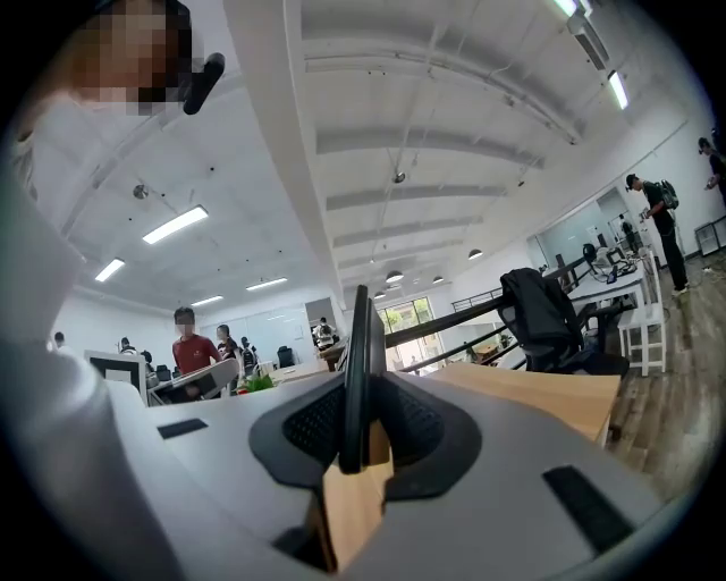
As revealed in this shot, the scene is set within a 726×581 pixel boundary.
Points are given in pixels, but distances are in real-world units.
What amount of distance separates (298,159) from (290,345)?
5.72 metres

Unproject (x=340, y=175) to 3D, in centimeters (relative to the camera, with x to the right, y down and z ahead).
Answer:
(-48.7, -215.0, 289.6)

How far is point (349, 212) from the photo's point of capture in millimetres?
3995

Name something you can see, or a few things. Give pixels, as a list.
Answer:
- calculator (357,352)

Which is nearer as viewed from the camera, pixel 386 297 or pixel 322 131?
pixel 322 131

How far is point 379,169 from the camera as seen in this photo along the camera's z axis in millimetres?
2953

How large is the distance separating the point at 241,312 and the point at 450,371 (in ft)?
22.32

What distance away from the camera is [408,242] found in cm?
603.0

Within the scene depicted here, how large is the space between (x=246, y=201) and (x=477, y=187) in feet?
18.70

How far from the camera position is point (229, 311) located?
5.33 m

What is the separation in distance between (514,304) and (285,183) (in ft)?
6.21

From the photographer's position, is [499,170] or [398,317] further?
[398,317]

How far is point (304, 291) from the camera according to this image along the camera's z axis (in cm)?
602.3

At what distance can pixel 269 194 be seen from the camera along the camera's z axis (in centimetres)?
277.1

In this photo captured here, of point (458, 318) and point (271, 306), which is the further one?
point (271, 306)

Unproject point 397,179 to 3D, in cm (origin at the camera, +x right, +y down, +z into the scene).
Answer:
(44.6, -156.2, 220.7)

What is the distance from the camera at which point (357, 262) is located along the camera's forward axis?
20.441 ft

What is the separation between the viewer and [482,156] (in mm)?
2582
